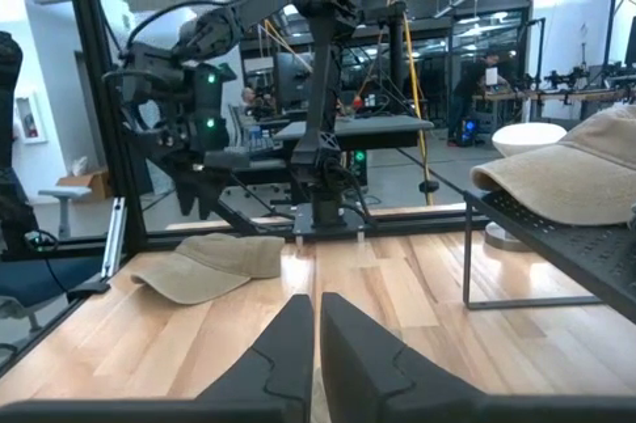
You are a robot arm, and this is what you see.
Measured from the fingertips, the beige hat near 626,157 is 0.34 meters away.
